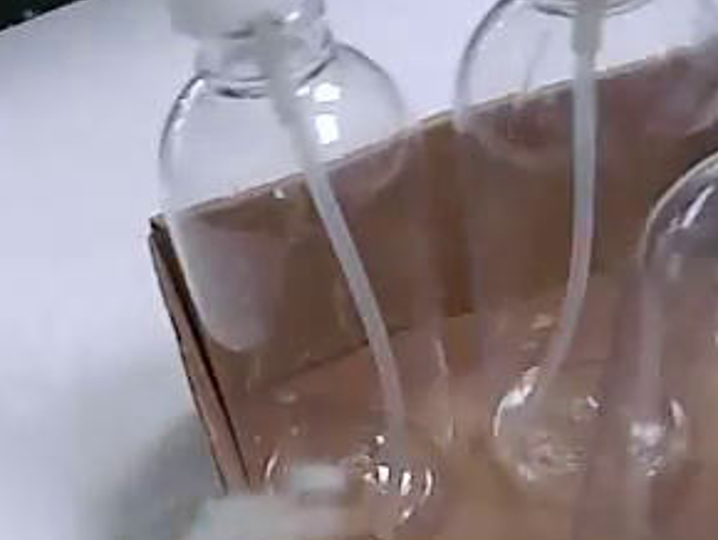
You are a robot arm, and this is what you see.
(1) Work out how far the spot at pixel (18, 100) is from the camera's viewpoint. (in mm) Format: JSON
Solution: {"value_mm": 374}
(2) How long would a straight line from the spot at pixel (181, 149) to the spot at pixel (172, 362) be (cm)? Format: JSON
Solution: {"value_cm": 10.5}
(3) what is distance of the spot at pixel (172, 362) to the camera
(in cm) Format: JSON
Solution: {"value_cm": 26.3}
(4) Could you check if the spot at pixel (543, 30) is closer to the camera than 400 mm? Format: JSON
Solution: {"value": true}
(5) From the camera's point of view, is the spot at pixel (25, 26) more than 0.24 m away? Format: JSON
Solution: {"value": true}
